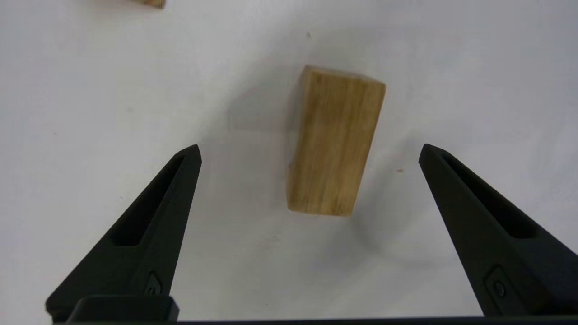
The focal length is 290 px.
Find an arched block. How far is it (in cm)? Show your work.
Pixel: (335, 145)
Opposite edges: (298, 137), (369, 150)
Apparent span = √((369 − 298)² + (150 − 137)²) = 72 px
True span ≈ 3.0 cm
Distance from the camera = focal length × true span / apparent span = 290 × 3.0 / 72 = 12.1 cm
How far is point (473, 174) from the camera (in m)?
0.10
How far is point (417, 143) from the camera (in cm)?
15.4
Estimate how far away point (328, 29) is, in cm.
13.0
